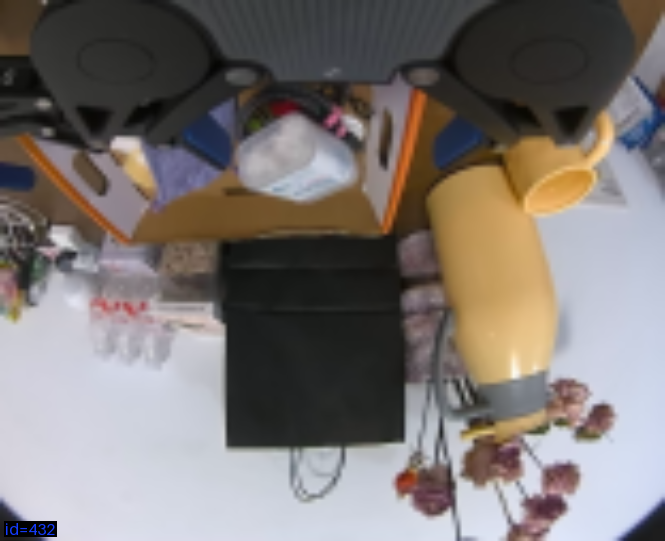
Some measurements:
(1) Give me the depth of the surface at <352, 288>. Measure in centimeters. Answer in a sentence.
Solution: Judging by eye, the surface at <352, 288> is 44.3 cm from the camera.
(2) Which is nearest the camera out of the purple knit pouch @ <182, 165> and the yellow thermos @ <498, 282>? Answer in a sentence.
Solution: When the purple knit pouch @ <182, 165> and the yellow thermos @ <498, 282> are compared by distance to the camera, the closer is the purple knit pouch.
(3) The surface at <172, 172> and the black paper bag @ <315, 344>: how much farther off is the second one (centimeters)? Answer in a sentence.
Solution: The range offset of the black paper bag @ <315, 344> beyond the surface at <172, 172> is 18.0 cm.
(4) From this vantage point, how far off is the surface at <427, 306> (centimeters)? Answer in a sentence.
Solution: The distance from the camera to the surface at <427, 306> comes out to 42.8 cm.
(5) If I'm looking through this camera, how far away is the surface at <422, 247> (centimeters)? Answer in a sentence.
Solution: The surface at <422, 247> sits 47.9 cm from the camera.
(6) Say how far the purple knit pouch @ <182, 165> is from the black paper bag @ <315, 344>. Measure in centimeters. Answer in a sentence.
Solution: Measured point to point, the purple knit pouch @ <182, 165> and the black paper bag @ <315, 344> are 28.9 cm apart.
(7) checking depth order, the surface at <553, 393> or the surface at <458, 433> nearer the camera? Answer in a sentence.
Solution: Between the surface at <553, 393> and the surface at <458, 433>, the lens is nearest to the surface at <553, 393>.
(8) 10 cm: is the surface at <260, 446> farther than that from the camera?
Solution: Yep
